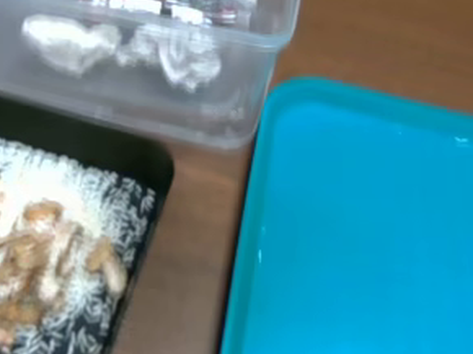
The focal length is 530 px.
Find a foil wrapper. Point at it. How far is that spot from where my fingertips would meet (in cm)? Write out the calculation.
Where the fingertips would meet: pixel (234, 301), depth ~ 9.5 cm
Foil wrapper: pixel (72, 46), depth ~ 38.0 cm
Ahead = object depth - fingertip depth = 38.0 - 9.5 = 28.5 cm
Right of the fingertips ~ -11.9 cm
Down from the fingertips ~ -8.2 cm
Distance = sqrt(ahead**2 + right**2 + down**2) = sqrt(28.5**2 + (-11.9)**2 + (-8.2)**2) = 32.0 cm
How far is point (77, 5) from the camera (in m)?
0.320
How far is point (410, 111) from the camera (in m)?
0.441
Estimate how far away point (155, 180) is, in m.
0.353
